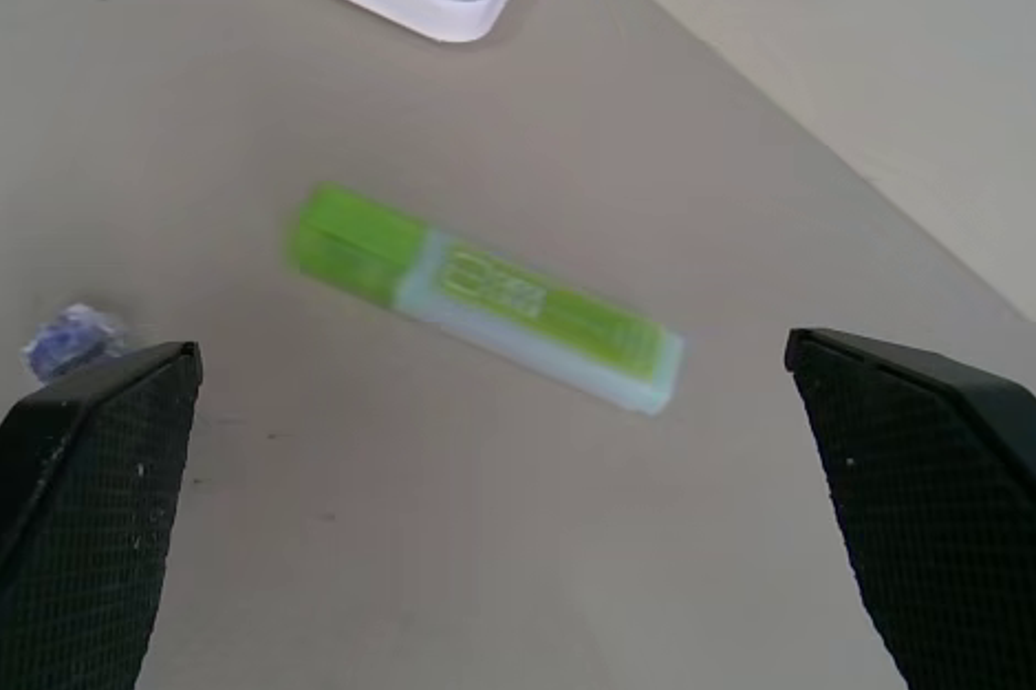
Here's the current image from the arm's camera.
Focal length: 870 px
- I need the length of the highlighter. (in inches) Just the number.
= 4
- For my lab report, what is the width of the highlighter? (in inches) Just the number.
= 1
